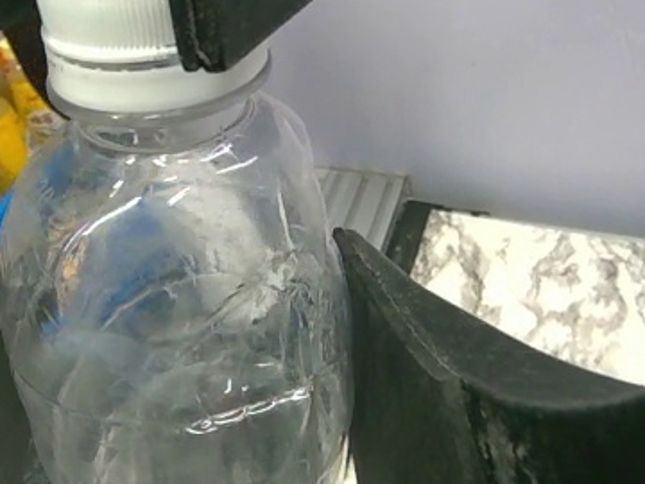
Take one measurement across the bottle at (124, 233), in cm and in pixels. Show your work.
Real size ≈ 5.2 cm
Edges: (1, 237), (331, 228)
Apparent size = √((331 − 1)² + (237 − 228)²) = 330 px
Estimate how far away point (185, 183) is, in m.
0.095
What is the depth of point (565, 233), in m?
0.707
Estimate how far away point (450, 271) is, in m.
0.704
